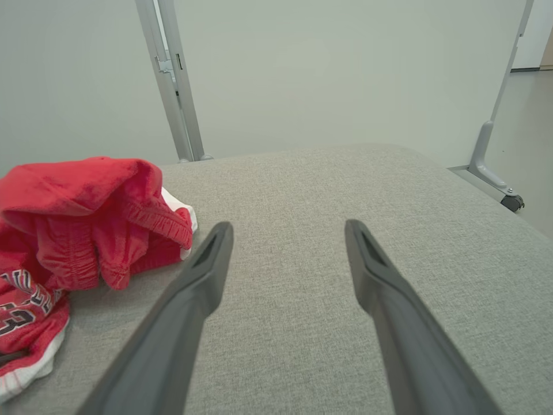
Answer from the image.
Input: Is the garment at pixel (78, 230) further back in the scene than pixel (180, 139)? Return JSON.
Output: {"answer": false}
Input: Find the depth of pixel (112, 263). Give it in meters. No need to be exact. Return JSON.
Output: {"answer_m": 0.20}
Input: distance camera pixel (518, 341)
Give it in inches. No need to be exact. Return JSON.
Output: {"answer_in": 8}
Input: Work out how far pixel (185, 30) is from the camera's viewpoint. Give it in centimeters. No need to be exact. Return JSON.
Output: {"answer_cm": 58}
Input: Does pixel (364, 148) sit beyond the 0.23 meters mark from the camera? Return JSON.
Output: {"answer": true}
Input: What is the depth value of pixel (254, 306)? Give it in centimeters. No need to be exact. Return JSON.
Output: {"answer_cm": 22}
